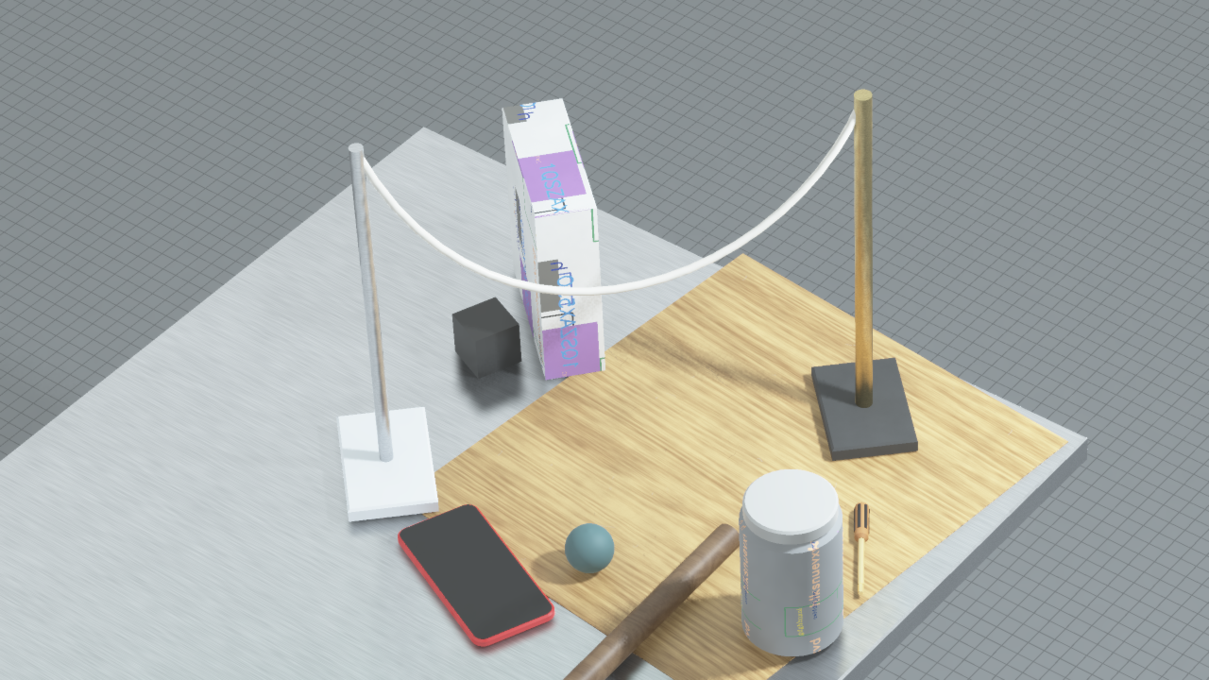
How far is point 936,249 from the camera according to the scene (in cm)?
516.9

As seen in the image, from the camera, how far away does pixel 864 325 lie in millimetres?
3875

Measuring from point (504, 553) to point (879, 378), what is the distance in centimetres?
39.0

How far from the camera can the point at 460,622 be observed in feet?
12.36

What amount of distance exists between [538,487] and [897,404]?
32.8 centimetres

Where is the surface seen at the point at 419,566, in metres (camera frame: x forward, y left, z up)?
(3.820, 0.159, -0.194)

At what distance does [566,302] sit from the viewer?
12.963 ft

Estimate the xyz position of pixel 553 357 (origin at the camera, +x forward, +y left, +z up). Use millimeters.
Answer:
(3990, 45, -16)

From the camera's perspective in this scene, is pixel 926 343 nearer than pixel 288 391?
No

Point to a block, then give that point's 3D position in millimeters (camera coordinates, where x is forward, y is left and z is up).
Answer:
[486,337], at (3988, 105, 2)

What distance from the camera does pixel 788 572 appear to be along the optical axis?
3.66 meters

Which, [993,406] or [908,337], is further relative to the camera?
[908,337]

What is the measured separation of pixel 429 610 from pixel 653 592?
193mm

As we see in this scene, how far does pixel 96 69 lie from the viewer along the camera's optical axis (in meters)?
5.50

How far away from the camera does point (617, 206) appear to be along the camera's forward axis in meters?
5.25

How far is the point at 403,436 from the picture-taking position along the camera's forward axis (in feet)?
12.91

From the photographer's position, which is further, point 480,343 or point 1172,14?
point 1172,14

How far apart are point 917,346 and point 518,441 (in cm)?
118.1

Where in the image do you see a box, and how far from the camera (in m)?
(553, 237), 3.900 m
